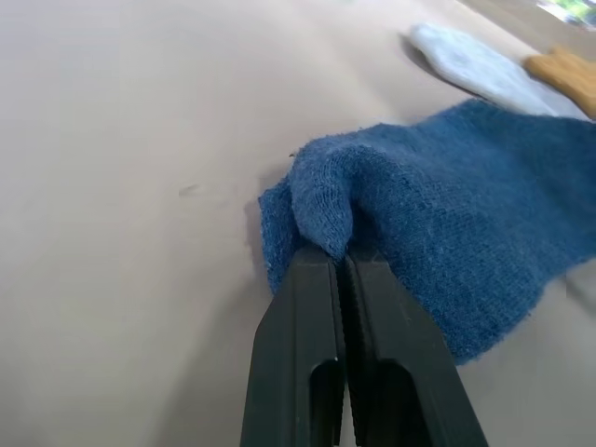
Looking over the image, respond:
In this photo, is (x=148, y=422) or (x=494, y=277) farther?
(x=494, y=277)

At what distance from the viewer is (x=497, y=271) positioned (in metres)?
0.101

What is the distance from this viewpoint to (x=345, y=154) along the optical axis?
0.332 feet

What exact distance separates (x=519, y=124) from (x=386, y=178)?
0.333 ft

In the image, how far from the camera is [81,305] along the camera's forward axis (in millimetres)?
83

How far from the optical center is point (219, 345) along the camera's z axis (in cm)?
8.4

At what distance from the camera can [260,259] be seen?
0.101 m

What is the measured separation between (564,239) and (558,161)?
0.044m

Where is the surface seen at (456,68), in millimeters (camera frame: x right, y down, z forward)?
(98, -97, 225)

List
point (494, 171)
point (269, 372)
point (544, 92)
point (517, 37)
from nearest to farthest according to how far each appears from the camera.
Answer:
1. point (269, 372)
2. point (494, 171)
3. point (544, 92)
4. point (517, 37)

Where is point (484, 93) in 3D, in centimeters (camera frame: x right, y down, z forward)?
(11.5, -8.1, 22.4)

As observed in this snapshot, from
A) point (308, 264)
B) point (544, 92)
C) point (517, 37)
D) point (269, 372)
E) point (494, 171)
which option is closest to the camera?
point (269, 372)

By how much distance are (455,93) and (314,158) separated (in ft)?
0.530

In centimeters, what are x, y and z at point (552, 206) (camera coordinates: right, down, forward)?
(10.6, -0.8, 15.2)

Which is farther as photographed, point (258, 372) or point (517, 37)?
point (517, 37)

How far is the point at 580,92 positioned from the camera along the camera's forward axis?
257mm

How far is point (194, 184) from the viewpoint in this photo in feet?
0.371

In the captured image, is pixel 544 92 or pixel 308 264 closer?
pixel 308 264

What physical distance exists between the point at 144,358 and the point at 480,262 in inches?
3.49

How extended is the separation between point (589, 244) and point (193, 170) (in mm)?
147

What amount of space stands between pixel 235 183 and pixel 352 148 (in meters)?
0.039

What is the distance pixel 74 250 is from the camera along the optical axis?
0.297 ft

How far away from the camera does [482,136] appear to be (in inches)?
6.20
